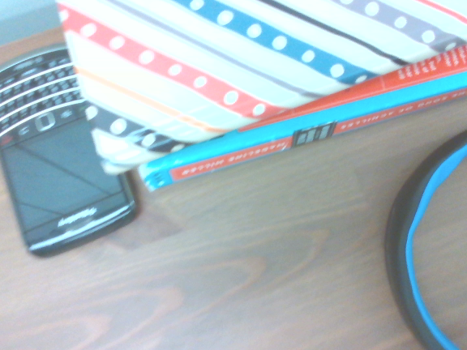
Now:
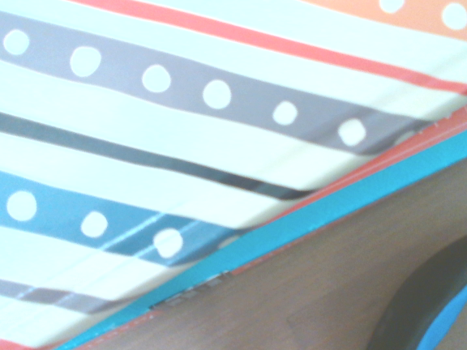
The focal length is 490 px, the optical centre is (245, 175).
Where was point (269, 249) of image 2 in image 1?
[361, 113]
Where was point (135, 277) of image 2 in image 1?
[321, 83]
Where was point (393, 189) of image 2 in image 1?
[435, 93]
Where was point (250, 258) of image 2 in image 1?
[351, 116]
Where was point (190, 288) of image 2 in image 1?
[315, 126]
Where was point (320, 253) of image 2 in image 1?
[381, 136]
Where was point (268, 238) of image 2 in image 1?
[362, 107]
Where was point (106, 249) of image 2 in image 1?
[310, 68]
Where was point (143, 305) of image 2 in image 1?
[291, 129]
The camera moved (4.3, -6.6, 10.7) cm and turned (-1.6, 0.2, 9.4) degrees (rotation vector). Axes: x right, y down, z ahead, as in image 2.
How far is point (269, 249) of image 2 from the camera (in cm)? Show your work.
In image 1: (361, 113)
Lens distortion: small
Without the rotation = (361, 113) rotated by (1.6, -0.2, -9.4) degrees = (347, 81)
Shift in y = 81 - 249 = -168 px
Pixels from centre = 81 - 175 = -94 px
Depth = (focal length · move down - pixels from centre · move ahead) / shift = (490 · (-6.6) - (-94) · 10.7) / (-168) = (-3234 - (-1005.8)) / (-168) = -2228.2 / (-168) = 13.3 cm
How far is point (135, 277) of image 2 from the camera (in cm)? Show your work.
In image 1: (321, 83)
Lens distortion: small
Without the rotation = (321, 83) rotated by (1.6, -0.2, -9.4) degrees = (302, 58)
Shift in y = 58 - 277 = -219 px
Pixels from centre = 58 - 175 = -117 px
Depth = (focal length · move down - pixels from centre · move ahead) / shift = (490 · (-6.6) - (-117) · 10.7) / (-219) = (-3234 - (-1251.9)) / (-219) = -1982.1 / (-219) = 9.1 cm
